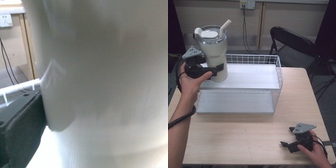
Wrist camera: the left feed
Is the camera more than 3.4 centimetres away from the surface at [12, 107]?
yes

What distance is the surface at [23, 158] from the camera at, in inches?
3.0 inches

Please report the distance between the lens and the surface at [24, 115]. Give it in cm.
7.5 centimetres

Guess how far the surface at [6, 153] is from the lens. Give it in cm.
6.8 centimetres

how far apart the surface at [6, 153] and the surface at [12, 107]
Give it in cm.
1.9 centimetres

